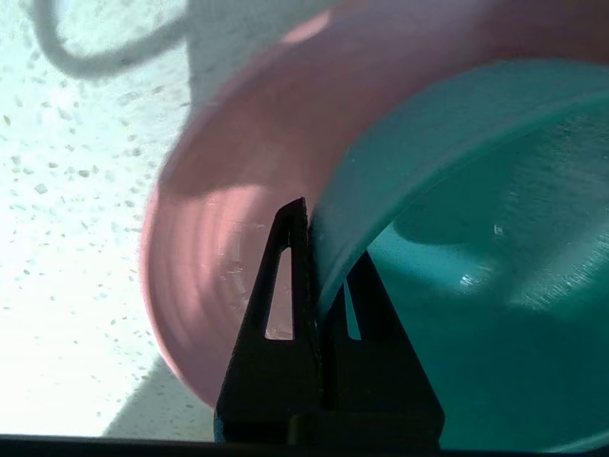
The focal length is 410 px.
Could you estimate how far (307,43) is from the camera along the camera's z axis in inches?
4.86

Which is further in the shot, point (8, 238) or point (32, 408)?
point (32, 408)

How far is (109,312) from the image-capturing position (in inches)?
6.39

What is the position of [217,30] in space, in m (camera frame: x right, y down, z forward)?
(-0.026, -0.058, 0.120)

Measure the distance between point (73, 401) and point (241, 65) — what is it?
17.5cm

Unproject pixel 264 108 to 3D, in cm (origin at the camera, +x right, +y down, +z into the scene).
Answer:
(-1.3, -3.8, 13.2)

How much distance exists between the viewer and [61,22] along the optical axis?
4.46 inches

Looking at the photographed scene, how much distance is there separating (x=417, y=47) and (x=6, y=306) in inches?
7.05

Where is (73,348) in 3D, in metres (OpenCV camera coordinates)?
(-0.101, 0.052, 0.170)

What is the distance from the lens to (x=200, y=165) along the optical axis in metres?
0.137

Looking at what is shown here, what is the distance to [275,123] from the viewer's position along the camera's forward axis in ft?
0.446

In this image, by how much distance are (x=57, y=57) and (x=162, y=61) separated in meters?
0.031

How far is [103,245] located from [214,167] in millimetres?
52

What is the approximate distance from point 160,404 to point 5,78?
15.5 centimetres

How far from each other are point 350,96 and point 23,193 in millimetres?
116

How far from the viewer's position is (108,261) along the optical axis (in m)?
0.151

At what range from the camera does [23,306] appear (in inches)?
6.17

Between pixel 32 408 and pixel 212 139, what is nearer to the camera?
pixel 212 139

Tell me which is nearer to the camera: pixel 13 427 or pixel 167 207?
pixel 167 207

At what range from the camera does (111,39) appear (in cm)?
11.6

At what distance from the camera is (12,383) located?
0.589 ft
